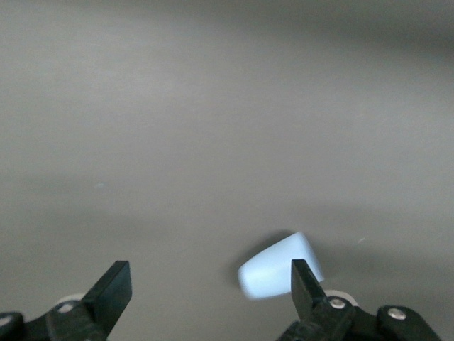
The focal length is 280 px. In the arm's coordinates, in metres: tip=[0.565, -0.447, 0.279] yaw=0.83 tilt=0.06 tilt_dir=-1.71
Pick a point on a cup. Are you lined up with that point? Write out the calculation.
Cup: pixel (278, 267)
Where the gripper would land: (231, 190)
Gap right in the picture ≈ 0.073 m
Gap up in the picture ≈ -0.114 m
Picture right, in the arm's axes = (cos(yaw), sin(yaw)) = (cos(0.83), sin(0.83)) = (0.675, 0.738)
Picture up, in the arm's axes = (-sin(yaw), cos(yaw)) = (-0.738, 0.675)
Move = gap right × picture right + gap up × picture up = 0.073 × (0.675, 0.738) + (-0.114) × (-0.738, 0.675) = (0.133, -0.023) m
Target = tip + move = (0.565, -0.447) + (0.133, -0.023) = (0.698, -0.470) m
Distance to move = √(0.133² + (-0.023)²) = 0.135 m
Lined up (within 0.02 m)? 0.135 ≥ 0.02, so no
